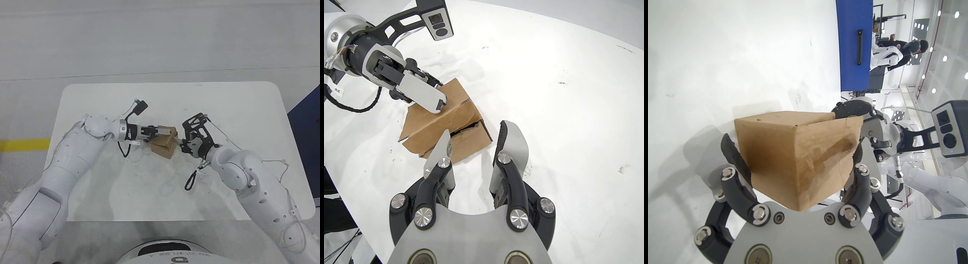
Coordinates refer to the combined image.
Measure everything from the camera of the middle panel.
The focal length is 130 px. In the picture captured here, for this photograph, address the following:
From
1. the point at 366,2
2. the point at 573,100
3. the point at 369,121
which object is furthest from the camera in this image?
the point at 366,2

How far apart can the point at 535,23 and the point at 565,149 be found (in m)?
0.277

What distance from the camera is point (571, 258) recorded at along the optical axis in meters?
0.162

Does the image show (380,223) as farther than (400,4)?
No

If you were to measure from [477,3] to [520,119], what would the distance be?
0.349 metres

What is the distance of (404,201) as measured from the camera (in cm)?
6.8

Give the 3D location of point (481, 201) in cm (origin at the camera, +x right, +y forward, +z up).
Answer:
(-0.7, 20.1, -10.8)

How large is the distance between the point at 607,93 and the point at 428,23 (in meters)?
0.296

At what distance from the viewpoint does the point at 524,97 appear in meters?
0.232

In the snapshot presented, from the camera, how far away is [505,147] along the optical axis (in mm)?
97

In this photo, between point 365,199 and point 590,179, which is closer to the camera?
point 590,179

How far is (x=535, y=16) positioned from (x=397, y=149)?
418 millimetres

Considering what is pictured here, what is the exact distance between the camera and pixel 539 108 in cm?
22.2

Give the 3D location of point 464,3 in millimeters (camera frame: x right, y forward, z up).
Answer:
(-57, 331, 362)

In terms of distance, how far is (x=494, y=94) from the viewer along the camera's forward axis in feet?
0.802

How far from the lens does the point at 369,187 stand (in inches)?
9.48

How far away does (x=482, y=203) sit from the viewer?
0.655 ft

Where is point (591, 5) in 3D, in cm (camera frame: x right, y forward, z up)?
(25.1, 26.5, 29.2)

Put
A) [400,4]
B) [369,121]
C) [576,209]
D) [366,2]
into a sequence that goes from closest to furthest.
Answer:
[576,209] < [369,121] < [400,4] < [366,2]

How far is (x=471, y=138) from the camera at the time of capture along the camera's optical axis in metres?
0.171

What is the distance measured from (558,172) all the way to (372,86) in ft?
1.519

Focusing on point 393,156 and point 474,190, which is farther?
point 393,156

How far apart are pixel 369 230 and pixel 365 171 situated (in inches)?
4.50
